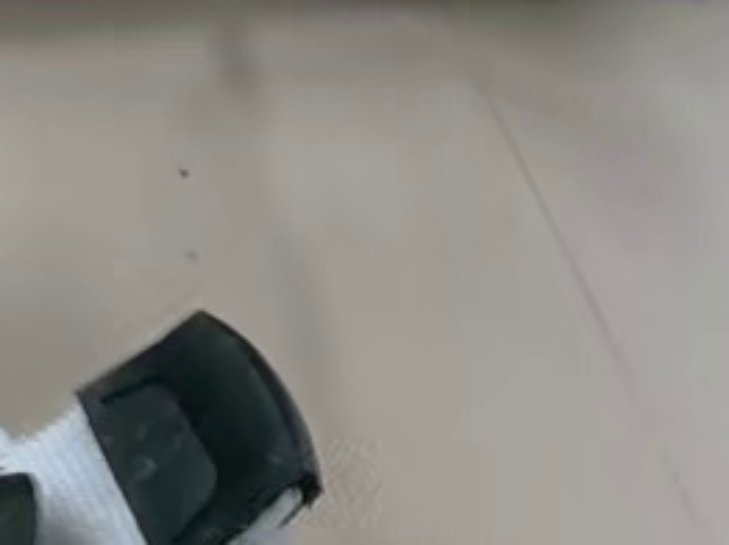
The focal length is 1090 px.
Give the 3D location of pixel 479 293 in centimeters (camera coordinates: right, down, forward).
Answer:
(2.2, 0.5, 21.2)

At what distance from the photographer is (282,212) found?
20.5 centimetres

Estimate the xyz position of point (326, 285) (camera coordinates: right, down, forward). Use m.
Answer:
(-0.007, 0.003, 0.200)

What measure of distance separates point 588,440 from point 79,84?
11.5 centimetres

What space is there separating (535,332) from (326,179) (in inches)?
1.96

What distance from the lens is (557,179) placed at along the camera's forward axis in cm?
23.6

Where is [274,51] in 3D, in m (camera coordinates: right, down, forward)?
(-0.019, -0.044, 0.225)

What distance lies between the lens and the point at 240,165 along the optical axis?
0.207 metres

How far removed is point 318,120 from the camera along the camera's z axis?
0.722 ft

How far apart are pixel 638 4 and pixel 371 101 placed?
8.5 cm

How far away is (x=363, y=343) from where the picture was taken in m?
0.196

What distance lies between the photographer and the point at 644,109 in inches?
10.10

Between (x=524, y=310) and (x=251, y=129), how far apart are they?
63mm

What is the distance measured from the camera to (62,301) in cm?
17.8

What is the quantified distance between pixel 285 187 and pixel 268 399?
111 mm

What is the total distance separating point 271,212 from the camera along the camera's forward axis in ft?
0.670

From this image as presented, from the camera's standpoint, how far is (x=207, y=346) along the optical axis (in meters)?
0.104
